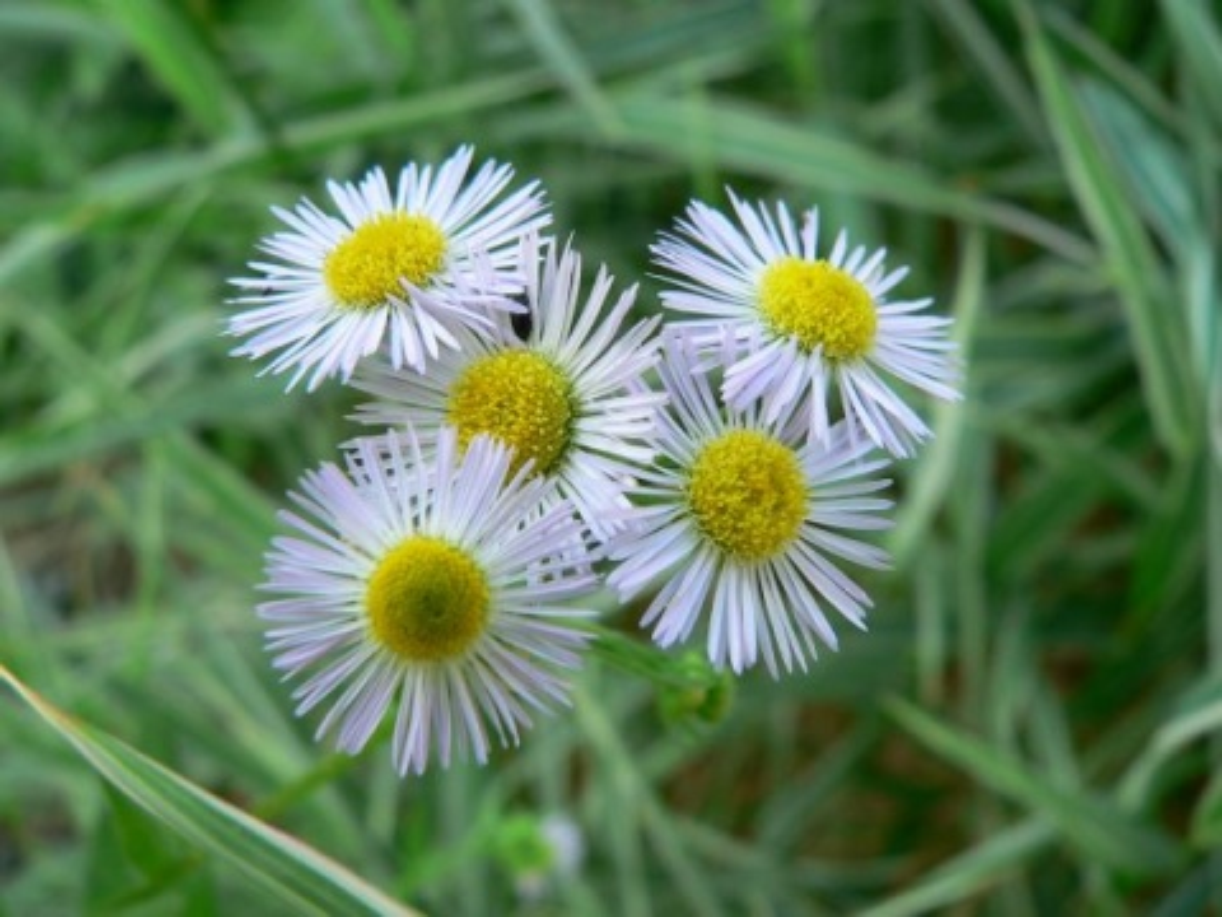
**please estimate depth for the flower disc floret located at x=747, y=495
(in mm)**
around 126 mm

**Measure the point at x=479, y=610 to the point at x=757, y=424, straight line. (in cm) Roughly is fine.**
around 2 cm

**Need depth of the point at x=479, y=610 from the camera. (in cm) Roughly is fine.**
around 13 cm

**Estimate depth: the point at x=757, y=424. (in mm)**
around 130 mm

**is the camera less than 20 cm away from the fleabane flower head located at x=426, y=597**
yes

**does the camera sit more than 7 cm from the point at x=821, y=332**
yes

